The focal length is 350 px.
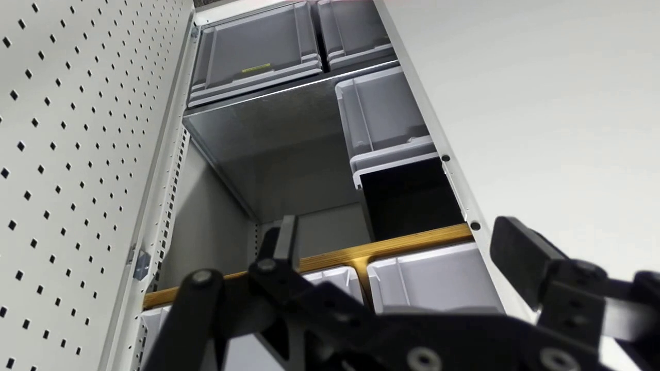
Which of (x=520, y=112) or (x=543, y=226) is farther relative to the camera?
(x=520, y=112)

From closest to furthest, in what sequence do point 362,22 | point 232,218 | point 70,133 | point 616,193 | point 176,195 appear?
point 70,133 → point 616,193 → point 176,195 → point 362,22 → point 232,218

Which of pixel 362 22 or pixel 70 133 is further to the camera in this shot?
pixel 362 22

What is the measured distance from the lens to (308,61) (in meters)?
1.010

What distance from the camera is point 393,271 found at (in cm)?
57.4

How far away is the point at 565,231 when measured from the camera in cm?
51.6

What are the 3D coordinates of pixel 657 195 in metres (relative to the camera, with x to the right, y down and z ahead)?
(0.485, 0.015, 0.514)

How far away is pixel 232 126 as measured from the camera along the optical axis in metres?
1.031

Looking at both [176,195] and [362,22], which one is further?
[362,22]

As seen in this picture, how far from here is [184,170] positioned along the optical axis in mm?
970

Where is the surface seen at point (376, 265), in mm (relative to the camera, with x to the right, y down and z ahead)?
(85, 133, 583)

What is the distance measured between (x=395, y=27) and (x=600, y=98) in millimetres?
486

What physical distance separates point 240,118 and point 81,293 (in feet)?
2.110

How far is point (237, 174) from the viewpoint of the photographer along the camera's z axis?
1.192 meters

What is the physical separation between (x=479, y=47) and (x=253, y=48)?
26.77 inches

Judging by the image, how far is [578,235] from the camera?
0.508m

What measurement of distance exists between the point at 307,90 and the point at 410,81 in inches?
11.86

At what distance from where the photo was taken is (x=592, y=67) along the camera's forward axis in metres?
0.692

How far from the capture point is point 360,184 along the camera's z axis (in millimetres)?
766

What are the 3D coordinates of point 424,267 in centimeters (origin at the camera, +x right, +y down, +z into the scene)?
(15.9, 13.2, 56.4)

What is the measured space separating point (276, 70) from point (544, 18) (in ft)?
2.227

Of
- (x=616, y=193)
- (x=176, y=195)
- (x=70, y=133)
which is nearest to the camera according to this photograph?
(x=70, y=133)

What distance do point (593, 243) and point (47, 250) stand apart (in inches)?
27.90
